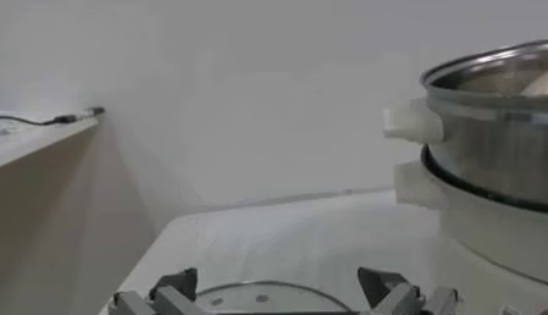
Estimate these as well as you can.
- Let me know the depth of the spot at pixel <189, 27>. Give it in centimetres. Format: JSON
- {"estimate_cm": 64.9}
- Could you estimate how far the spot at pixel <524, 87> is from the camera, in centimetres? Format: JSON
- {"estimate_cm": 43.1}
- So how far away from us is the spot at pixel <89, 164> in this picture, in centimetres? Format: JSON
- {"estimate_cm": 73.8}
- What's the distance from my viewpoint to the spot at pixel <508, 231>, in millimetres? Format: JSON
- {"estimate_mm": 278}
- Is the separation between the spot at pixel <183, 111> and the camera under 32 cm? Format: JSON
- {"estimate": false}
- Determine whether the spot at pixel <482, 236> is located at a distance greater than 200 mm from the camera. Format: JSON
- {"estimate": true}
